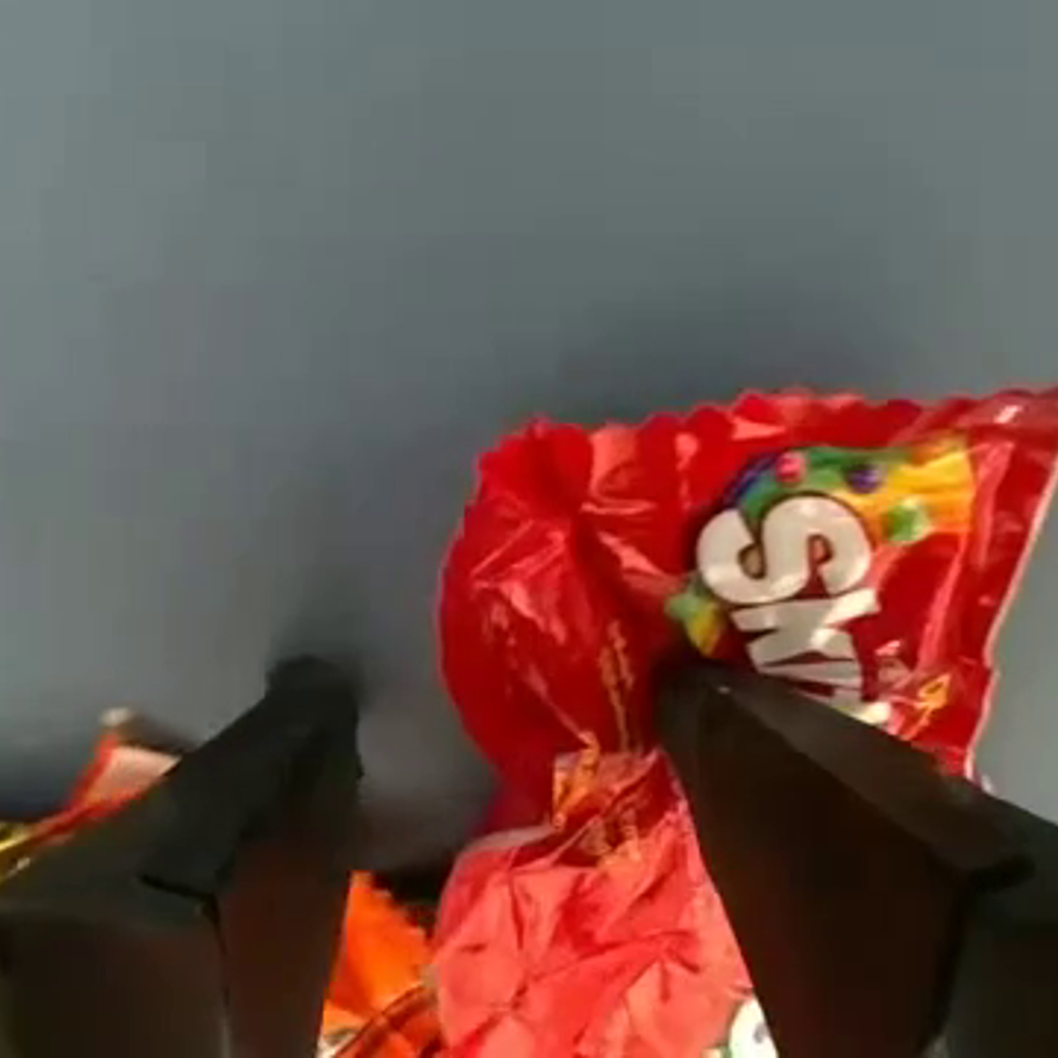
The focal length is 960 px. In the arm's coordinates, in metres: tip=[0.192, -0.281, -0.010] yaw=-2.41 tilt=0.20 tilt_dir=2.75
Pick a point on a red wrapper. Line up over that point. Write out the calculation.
Red wrapper: at (771, 648)
Going straight down, the gripper lands at: (512, 704)
Error right in the picture: about 0.020 m
Error up in the picture: about 0.018 m
Picture right, in the arm's axes = (cos(yaw), sin(yaw)) = (cos(-2.41), sin(-2.41)) = (-0.744, -0.668)
Picture up, in the arm's axes = (-sin(yaw), cos(yaw)) = (0.668, -0.744)
Move = error right * picture right + error up * picture up = 0.020 * (-0.744, -0.668) + 0.018 * (0.668, -0.744) = (-0.003, -0.027) m
Goal = tip + move = (0.192, -0.281) + (-0.003, -0.027) = (0.189, -0.308) m
Distance to move = sqrt((-0.003)^2 + (-0.027)^2) = 0.027 m
Lined up before moving (within 0.02 m)? 0.027 >= 0.02, so no
